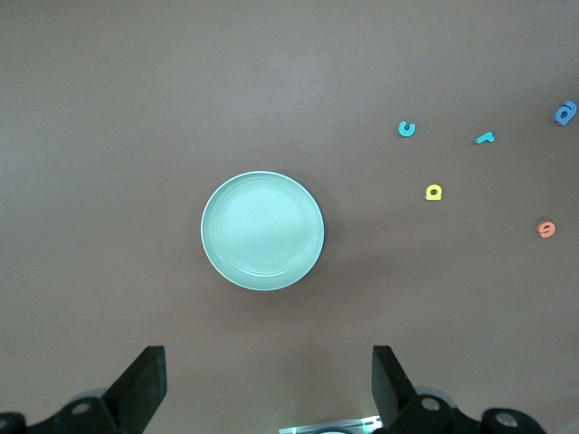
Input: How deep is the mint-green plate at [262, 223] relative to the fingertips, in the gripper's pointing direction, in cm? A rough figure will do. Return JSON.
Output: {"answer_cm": 42}
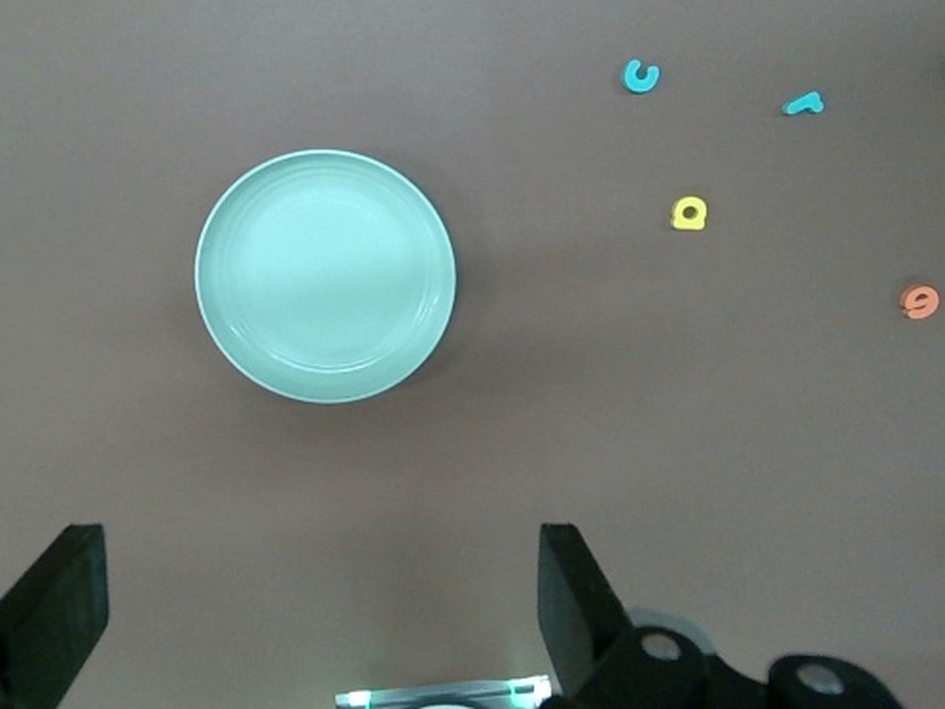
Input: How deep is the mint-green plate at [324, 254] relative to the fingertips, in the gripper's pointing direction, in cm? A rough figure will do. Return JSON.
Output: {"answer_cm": 41}
